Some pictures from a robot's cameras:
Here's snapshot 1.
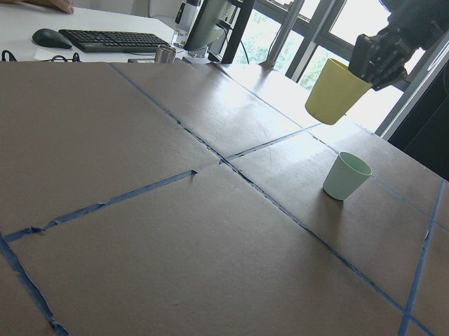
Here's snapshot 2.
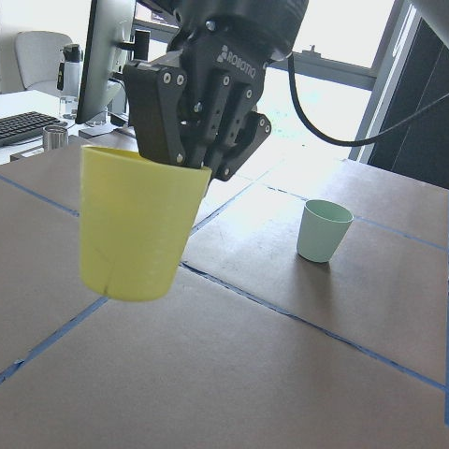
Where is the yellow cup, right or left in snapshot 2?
left

